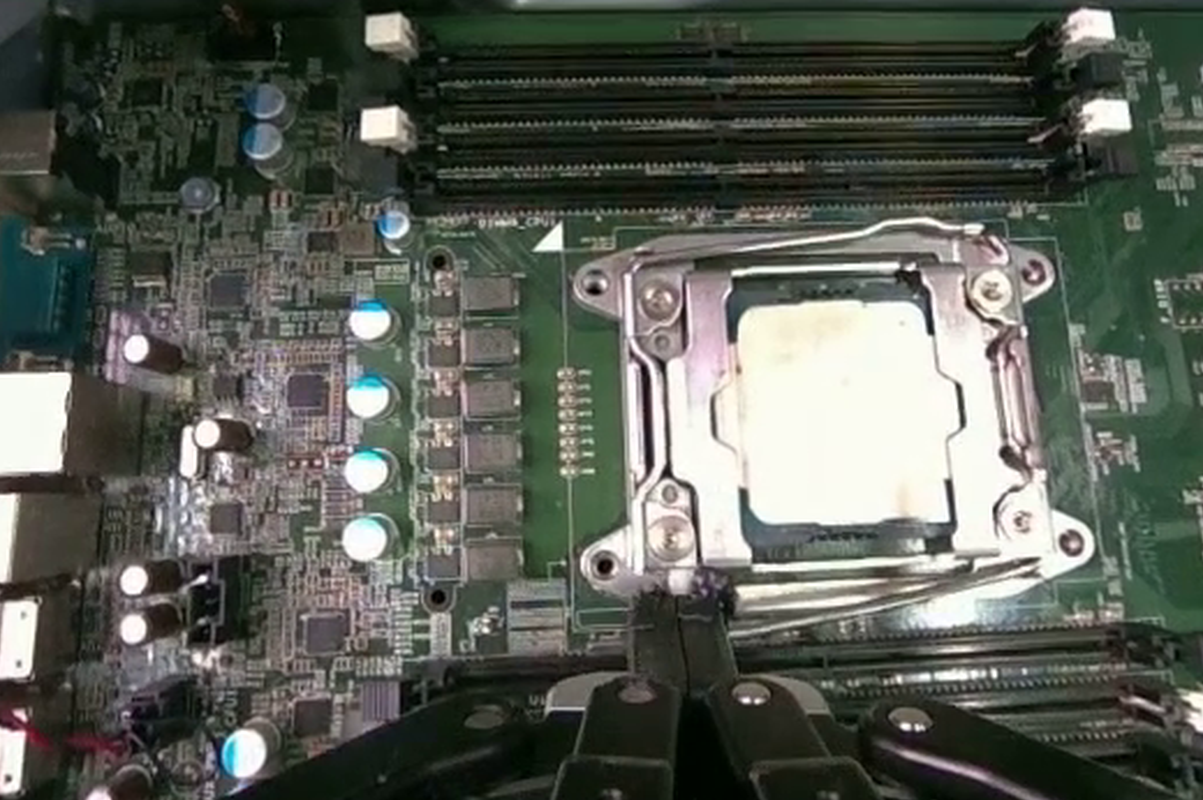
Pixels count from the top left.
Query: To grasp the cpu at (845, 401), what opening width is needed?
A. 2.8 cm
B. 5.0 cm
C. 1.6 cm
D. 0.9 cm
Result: B
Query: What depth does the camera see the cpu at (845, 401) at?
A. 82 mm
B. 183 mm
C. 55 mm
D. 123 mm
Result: B
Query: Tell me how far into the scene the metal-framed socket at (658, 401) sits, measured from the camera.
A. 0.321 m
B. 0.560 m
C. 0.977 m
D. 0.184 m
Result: D
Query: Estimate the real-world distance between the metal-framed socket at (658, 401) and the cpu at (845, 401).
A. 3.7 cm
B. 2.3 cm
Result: A
